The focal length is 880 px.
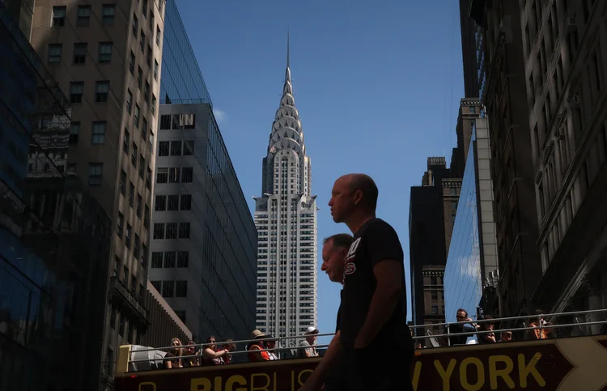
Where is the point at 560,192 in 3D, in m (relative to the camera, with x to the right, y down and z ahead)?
(11.64, -0.15, 39.69)

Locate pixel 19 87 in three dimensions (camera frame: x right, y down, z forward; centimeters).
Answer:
(-1436, -549, 4438)

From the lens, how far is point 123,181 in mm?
68750

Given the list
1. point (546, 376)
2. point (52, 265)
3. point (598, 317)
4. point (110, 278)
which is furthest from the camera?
point (110, 278)

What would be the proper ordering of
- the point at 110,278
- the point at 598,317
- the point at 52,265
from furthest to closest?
1. the point at 110,278
2. the point at 52,265
3. the point at 598,317

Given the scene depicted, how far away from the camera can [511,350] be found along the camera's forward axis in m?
17.9

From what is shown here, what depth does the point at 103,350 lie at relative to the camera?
6234 cm

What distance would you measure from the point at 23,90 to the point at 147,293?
33105 mm

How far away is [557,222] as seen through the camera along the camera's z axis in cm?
4175

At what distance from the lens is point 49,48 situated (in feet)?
230

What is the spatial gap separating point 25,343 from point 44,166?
32.2 feet

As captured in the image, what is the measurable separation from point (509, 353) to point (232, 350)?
5736 millimetres

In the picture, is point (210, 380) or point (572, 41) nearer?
point (210, 380)

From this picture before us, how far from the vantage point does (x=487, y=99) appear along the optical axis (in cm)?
6456

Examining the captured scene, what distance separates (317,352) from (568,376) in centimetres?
521

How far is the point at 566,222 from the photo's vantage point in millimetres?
39281

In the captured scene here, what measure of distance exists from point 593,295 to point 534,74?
54.5 ft

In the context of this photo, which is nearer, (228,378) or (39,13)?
(228,378)

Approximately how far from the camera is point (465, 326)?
60.7 feet

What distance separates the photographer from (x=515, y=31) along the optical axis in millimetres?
54562

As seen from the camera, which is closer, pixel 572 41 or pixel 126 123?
pixel 572 41

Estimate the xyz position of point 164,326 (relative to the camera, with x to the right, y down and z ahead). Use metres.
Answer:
(-12.55, 11.86, 79.25)

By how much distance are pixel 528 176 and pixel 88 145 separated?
112ft
